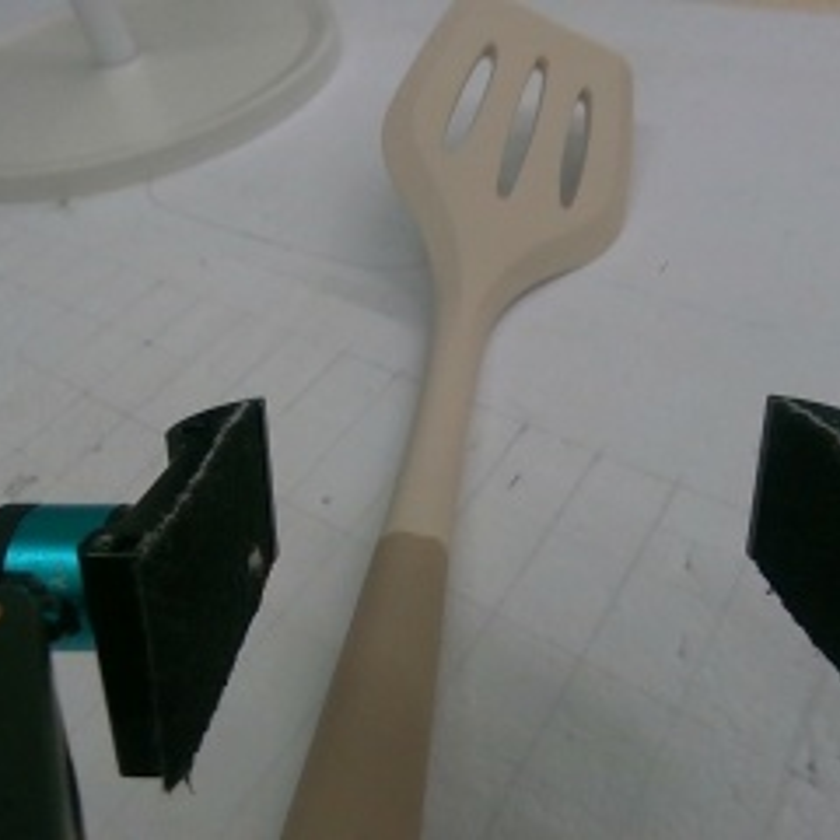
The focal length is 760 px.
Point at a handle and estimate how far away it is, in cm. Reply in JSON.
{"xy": [358, 796], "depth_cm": 13.3}
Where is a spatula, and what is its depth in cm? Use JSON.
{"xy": [554, 218], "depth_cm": 22.6}
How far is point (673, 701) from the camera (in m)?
0.14
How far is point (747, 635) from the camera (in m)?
0.15
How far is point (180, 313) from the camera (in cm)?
23.8
